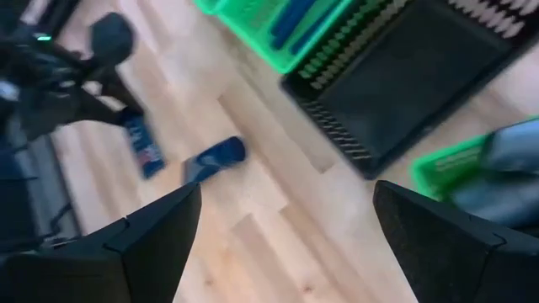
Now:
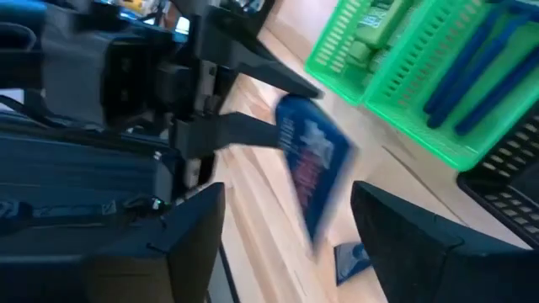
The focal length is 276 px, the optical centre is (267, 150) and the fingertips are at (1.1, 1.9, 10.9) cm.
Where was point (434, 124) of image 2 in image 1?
[278, 46]
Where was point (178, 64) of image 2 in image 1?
out of view
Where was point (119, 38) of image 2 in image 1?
out of view
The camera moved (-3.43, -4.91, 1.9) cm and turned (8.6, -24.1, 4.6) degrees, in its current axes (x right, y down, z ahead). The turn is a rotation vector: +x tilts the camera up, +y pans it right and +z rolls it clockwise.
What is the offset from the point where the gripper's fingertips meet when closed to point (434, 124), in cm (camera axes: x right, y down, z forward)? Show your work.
Match in image 1: (278, 46)
Lens distortion: small
With the camera's turn undone = (278, 46) rotated by (-8.6, 24.1, -4.6) degrees = (393, 78)
Disparity in y = 78 - 124 = -46 px
Pixels from centre = 78 - 150 = -72 px
Depth = (focal length × move down - pixels from centre × move ahead) / disparity = (276 × (-4.91) - (-72) × 1.9) / (-46) = (-1355.16 - (-136.8)) / (-46) = -1218.36 / (-46) = 26.5 cm
Right of the camera ≈ 16.3 cm
Down from the camera ≈ -2.4 cm
Offset = (right, down, depth) - fingertips = (16.3, -2.4, 26.5) - (1.1, 1.9, 10.9) = (15.2, -4.3, 15.6) cm
Would the fingertips close on that exact spot? no
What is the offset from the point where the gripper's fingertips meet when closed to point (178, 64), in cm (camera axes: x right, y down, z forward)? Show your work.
Match in image 1: out of view, so can't triangulate
Depth by eye ≈ 18.4 cm
Right of the camera = (x - centre x) × depth / focal length = (178 - 267) × 18.4 / 276 = -5.9 cm
Down from the camera = (y - centre y) × depth / focal length = (64 - 150) × 18.4 / 276 = -5.7 cm
Offset = (right, down, depth) - fingertips = (-5.9, -5.7, 18.4) - (1.1, 1.9, 10.9) = (-7.0, -7.6, 7.5) cm
Would the fingertips close on that exact spot? no
